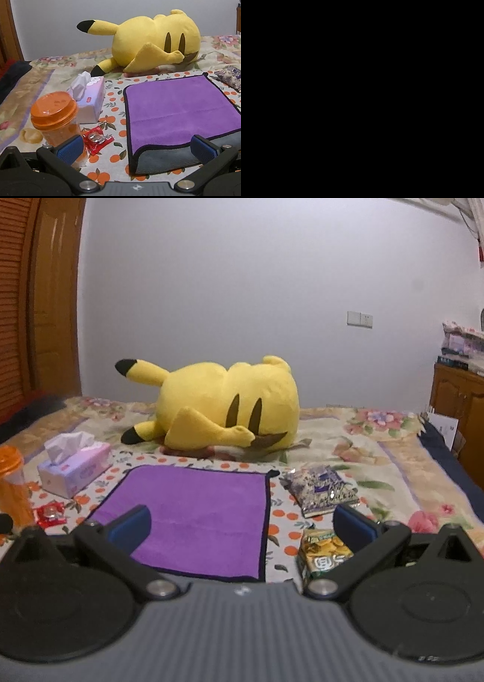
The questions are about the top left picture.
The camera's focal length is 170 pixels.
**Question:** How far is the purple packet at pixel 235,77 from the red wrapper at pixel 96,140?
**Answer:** 480 mm

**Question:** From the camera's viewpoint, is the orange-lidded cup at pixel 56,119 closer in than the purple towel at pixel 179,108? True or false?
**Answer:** true

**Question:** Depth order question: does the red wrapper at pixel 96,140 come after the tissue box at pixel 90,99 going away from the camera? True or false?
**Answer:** false

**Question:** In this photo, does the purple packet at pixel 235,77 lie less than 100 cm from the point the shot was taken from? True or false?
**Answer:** true

